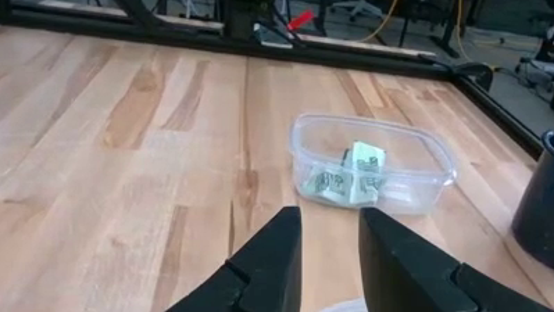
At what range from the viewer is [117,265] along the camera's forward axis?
294mm

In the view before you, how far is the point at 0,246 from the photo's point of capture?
0.30 metres

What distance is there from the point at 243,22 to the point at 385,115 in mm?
278

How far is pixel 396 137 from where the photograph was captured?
0.50 m

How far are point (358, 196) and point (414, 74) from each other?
45.0cm

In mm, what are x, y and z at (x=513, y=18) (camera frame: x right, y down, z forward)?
(2240, -1302, 4178)

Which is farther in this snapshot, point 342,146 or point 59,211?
point 342,146

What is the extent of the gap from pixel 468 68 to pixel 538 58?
3673mm

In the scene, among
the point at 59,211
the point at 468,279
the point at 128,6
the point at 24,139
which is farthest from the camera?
the point at 128,6

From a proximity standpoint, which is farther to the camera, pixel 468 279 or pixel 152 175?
pixel 152 175

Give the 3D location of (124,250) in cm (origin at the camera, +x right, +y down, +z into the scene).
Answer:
(-10.2, 6.3, 30.8)

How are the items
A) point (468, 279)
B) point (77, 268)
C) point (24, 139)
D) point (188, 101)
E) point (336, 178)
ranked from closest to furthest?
point (468, 279)
point (77, 268)
point (336, 178)
point (24, 139)
point (188, 101)

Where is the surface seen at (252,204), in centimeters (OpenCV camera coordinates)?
(-2.0, 4.0, 37.3)

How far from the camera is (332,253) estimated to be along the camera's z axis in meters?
0.33

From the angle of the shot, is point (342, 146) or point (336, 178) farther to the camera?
point (342, 146)

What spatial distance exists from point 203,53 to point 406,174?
17.29 inches

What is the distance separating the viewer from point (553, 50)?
367.0 cm

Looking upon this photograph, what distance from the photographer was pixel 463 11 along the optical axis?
4178mm

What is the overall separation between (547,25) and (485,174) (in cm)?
454.6

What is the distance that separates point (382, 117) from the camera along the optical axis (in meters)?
0.58

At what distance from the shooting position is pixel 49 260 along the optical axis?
0.29 m

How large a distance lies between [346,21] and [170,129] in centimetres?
417.5

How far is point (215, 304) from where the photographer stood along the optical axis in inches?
2.46
